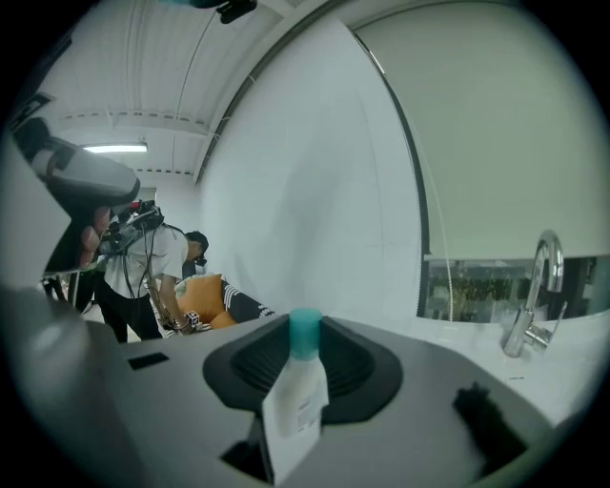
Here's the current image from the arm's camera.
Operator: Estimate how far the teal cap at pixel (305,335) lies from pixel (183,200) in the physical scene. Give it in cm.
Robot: About 392.2 centimetres
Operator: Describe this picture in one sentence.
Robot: A fisheye view shows a white bottle with a teal cap in front of a dark gripper, with a chrome faucet on the right and a person in a white shirt bending over on the left.
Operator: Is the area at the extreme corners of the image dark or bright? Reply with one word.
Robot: Dark
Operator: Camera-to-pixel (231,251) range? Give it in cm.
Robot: About 116.7 centimetres
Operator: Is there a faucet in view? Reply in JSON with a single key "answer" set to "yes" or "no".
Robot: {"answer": "yes"}
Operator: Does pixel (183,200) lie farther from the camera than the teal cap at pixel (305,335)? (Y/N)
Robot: Y
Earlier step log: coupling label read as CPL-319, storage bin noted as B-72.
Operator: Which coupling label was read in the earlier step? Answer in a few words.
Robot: CPL-319
